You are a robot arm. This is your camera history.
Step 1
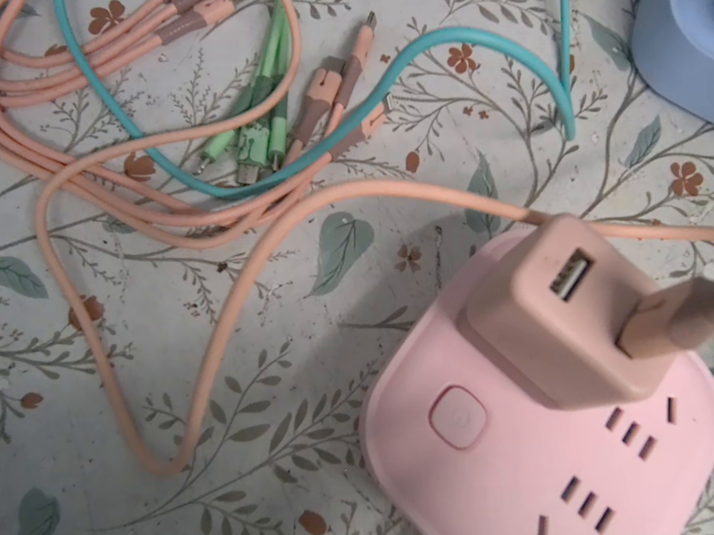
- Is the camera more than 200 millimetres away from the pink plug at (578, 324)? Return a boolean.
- false
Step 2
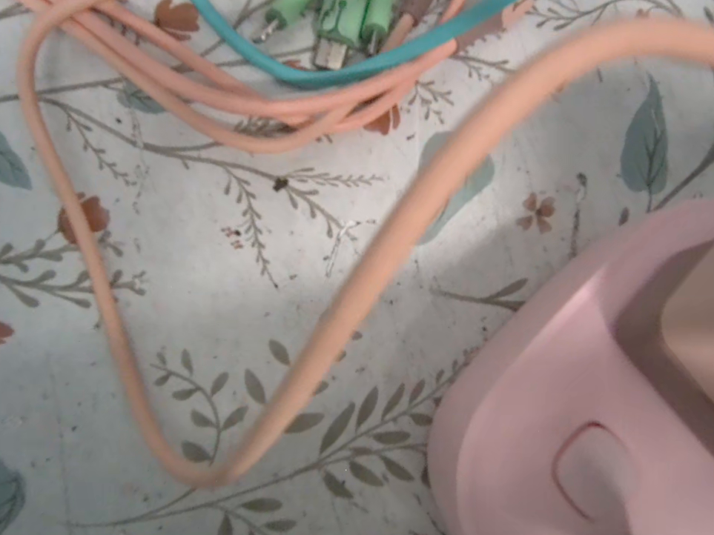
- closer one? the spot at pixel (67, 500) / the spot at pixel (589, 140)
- the spot at pixel (67, 500)
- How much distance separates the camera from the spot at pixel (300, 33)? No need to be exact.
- 135 millimetres
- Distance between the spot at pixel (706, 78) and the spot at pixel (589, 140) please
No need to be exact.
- 43 millimetres
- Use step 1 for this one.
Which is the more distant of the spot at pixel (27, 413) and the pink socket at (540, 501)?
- the spot at pixel (27, 413)
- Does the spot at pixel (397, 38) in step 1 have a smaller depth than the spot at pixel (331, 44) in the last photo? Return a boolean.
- false
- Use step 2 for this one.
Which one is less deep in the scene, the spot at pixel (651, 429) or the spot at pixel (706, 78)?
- the spot at pixel (651, 429)
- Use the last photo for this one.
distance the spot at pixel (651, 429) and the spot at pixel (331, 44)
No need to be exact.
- 112 millimetres
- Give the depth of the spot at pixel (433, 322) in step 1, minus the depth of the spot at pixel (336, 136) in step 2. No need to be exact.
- 21 millimetres
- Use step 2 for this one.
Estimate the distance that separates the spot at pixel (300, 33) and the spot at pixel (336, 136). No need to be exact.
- 27 millimetres
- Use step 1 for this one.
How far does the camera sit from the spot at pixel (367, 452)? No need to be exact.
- 144 millimetres
